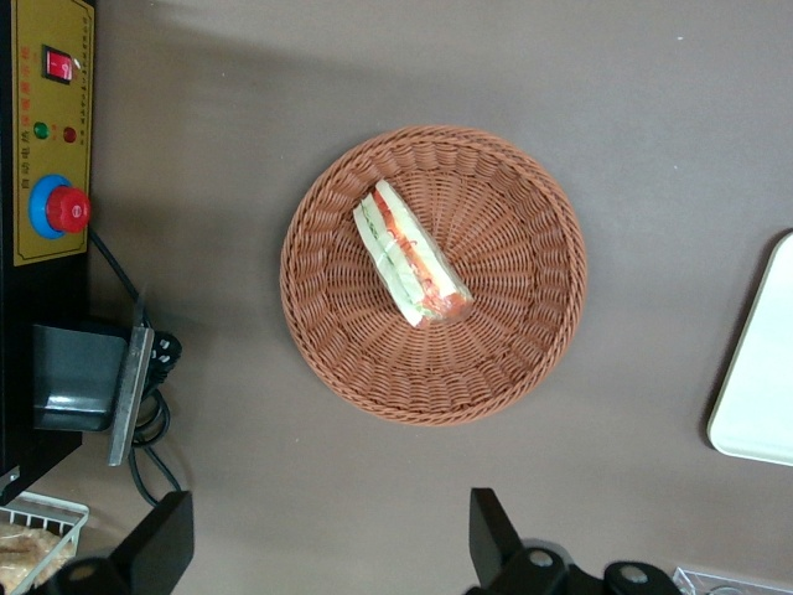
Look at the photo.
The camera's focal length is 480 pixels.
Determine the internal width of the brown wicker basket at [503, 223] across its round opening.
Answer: 0.276m.
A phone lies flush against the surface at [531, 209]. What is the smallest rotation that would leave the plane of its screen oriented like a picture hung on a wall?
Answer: 27 degrees.
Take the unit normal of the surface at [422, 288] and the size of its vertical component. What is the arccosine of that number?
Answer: 36 degrees.
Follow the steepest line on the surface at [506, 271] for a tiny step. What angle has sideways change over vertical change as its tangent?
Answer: 84 degrees.
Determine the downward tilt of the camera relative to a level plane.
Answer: 78 degrees.
